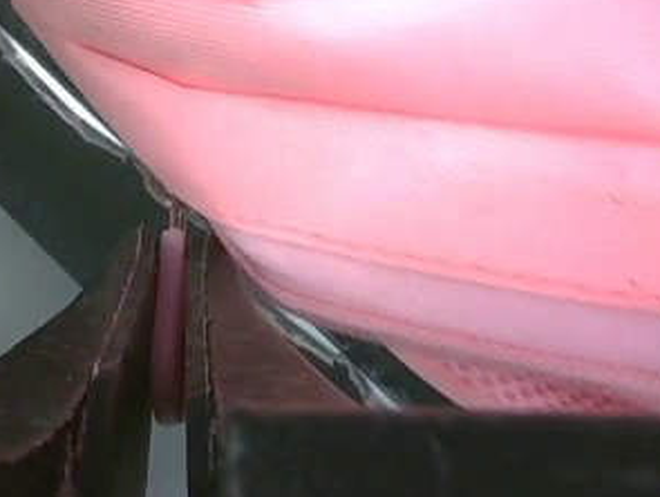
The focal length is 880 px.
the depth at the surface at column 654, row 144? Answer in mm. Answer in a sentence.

The distance from the camera to the surface at column 654, row 144 is 103 millimeters.

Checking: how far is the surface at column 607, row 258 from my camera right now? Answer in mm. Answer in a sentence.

The distance from the camera to the surface at column 607, row 258 comes out to 108 millimeters.

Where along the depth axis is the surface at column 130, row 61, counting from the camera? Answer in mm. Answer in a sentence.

Measured from the camera, the surface at column 130, row 61 is 126 millimeters away.

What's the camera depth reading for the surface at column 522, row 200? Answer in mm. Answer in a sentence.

The surface at column 522, row 200 is at a depth of 110 millimeters.

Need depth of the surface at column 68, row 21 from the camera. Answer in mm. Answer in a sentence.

The distance from the camera to the surface at column 68, row 21 comes out to 127 millimeters.

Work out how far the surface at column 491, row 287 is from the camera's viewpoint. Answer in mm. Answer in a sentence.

The estimated depth of the surface at column 491, row 287 from the camera is 114 millimeters.

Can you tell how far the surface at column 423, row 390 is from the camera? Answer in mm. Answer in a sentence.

The scene depth at the surface at column 423, row 390 is 298 millimeters.

